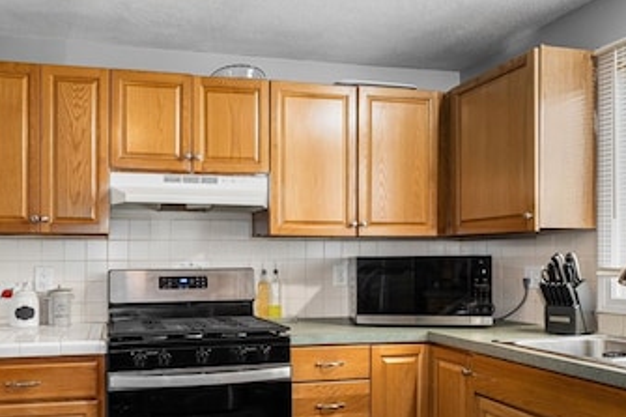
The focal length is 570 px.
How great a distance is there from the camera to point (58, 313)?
2573 millimetres

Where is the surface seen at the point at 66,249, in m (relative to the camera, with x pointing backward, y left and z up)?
(-2.72, 1.25, -0.20)

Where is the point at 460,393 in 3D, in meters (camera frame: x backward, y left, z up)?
(-2.41, -0.58, -0.76)

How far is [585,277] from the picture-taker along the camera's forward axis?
276 centimetres

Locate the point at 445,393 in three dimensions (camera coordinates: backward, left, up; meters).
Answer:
(-2.51, -0.54, -0.79)

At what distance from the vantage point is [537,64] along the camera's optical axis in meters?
2.64

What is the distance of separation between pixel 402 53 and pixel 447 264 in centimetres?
121

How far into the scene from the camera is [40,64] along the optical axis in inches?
98.8

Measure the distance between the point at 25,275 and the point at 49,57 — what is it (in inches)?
43.8

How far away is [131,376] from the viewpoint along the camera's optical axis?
6.84 feet

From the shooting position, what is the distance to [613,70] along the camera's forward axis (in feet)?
8.97

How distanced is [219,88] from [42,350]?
144 centimetres

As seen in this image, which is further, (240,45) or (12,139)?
(240,45)

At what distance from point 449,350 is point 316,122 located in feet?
4.03

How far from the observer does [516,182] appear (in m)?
2.68

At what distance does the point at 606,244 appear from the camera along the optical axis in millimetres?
2694

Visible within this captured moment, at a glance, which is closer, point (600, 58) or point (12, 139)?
point (12, 139)

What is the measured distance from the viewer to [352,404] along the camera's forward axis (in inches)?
98.8

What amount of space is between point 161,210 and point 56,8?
1040 millimetres

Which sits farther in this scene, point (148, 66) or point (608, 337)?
point (148, 66)

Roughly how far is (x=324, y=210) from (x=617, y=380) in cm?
147
